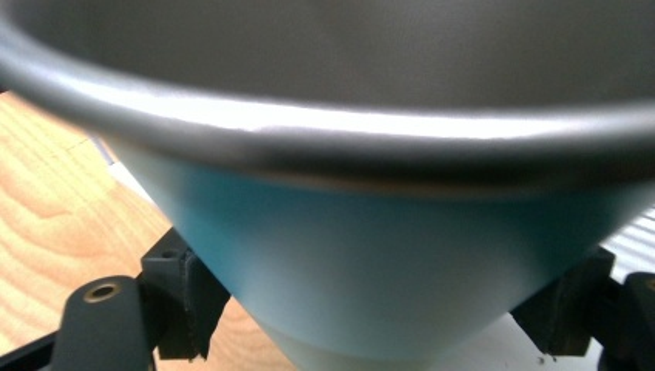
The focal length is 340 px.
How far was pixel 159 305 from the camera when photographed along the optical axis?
0.221ft

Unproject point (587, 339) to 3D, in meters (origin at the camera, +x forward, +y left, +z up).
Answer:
(0.070, -0.055, -0.032)

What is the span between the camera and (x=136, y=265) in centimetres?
18.9

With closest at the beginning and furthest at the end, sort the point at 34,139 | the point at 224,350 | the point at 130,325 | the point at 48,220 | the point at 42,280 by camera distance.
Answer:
the point at 130,325 < the point at 224,350 < the point at 42,280 < the point at 48,220 < the point at 34,139

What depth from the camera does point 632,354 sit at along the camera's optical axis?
0.060 meters

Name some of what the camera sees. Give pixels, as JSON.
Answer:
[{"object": "cup", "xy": [386, 271]}]

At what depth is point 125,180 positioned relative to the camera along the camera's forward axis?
0.225 meters

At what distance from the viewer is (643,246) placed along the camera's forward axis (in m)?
0.164

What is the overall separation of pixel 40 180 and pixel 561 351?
31.2 centimetres

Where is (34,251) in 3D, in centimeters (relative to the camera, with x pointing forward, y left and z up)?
(19.8, 17.4, -3.9)

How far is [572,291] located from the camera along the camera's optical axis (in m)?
0.067

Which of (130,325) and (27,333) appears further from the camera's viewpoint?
(27,333)

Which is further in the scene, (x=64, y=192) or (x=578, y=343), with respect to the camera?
(x=64, y=192)

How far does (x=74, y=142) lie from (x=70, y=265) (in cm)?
12.8

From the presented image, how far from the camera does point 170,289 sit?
6.7 centimetres

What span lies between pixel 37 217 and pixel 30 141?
0.325 ft

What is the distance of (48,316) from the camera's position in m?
0.170
